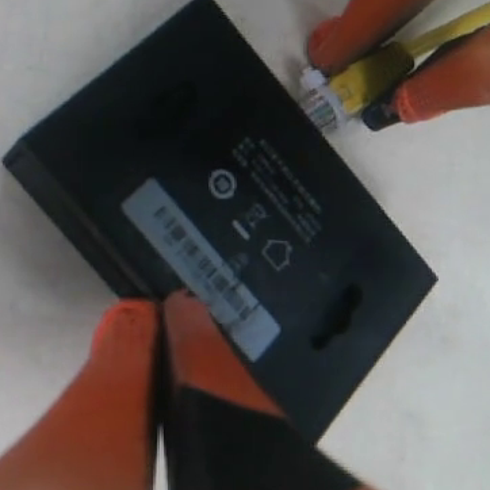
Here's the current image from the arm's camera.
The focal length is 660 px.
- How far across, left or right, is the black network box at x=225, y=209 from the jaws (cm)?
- My estimate is 1.2 centimetres right.
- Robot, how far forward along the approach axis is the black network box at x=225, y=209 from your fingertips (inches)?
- 0.7 inches.
